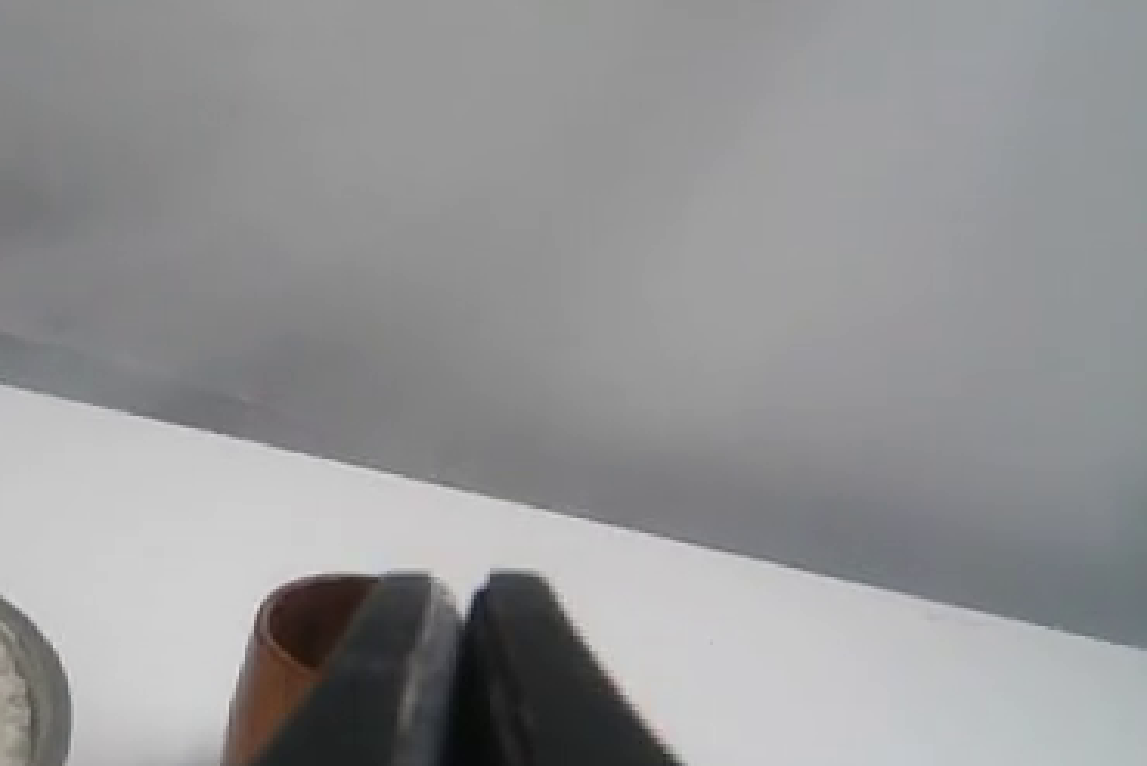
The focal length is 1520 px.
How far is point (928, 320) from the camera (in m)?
0.774
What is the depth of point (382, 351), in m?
0.856
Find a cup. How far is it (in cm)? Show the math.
Pixel: (305, 615)
Edges: (224, 756), (329, 574)
Size in pixels = sqrt((329 - 224)**2 + (756 - 574)**2) = 210 px
Real size ~ 6.4 cm
Distance = focal length * real size / size in pixels = 1520 * 6.4 / 210 = 46.3 cm
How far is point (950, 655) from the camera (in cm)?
66.4
